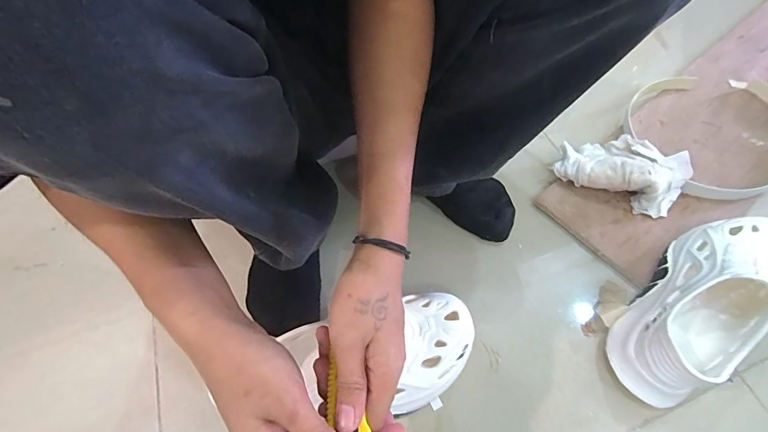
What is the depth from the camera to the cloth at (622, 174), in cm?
53.8
